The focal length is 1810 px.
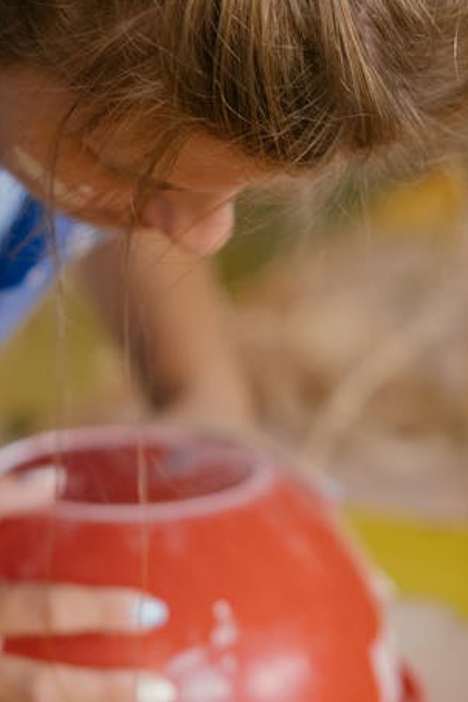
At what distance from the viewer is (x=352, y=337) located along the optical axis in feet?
4.78

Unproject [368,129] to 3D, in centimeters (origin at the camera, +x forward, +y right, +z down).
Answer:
(67, 5, -8)

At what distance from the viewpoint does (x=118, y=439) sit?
37.0 inches

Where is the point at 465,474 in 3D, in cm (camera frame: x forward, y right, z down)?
(128, 16, 9)

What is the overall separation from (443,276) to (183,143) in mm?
1018

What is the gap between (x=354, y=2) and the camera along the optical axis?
2.07 feet

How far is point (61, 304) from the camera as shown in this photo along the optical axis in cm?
76

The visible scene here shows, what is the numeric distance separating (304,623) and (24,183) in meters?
0.26

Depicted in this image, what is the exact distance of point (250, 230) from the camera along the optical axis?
84cm

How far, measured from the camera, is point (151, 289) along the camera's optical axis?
1.12 metres

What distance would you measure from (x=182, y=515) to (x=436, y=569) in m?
0.30

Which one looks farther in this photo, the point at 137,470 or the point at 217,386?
the point at 217,386

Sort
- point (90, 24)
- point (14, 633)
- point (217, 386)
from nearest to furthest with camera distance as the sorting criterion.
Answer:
point (90, 24), point (14, 633), point (217, 386)

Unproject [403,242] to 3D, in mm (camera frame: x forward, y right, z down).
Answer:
(1901, 177, -114)

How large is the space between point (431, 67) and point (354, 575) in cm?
32

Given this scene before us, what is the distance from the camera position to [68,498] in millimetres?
877

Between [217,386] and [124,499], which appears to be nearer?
[124,499]

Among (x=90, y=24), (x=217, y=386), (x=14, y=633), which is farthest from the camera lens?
(x=217, y=386)

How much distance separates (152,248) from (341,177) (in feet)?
0.81

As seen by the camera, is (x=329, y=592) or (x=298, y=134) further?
(x=329, y=592)

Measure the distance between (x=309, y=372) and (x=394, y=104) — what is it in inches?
29.7

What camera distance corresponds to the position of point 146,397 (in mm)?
1169

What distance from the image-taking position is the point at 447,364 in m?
1.46
